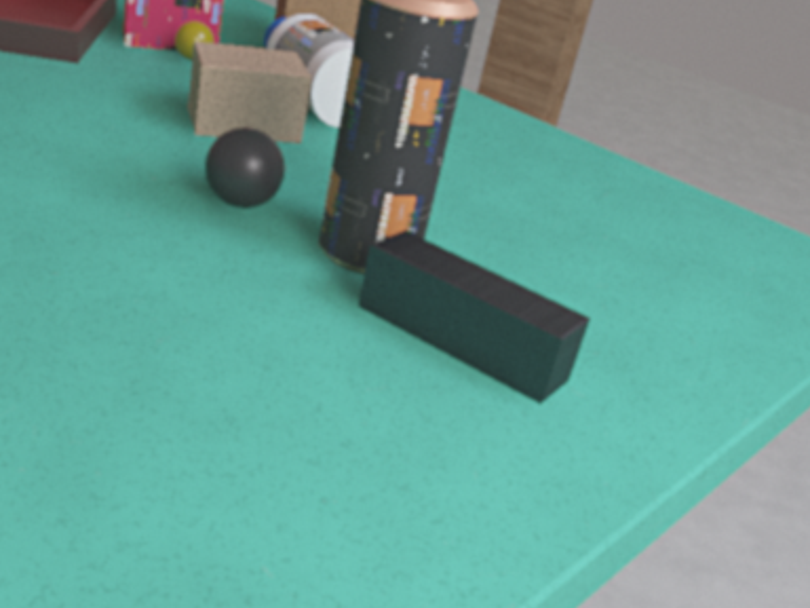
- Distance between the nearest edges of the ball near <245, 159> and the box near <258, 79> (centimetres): 7.7 cm
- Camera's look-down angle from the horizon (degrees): 28 degrees
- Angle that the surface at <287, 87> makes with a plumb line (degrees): 0 degrees
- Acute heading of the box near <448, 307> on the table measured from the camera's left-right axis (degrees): 35 degrees
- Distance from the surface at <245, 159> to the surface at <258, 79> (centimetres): 11.9 cm
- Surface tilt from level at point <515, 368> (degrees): 90 degrees
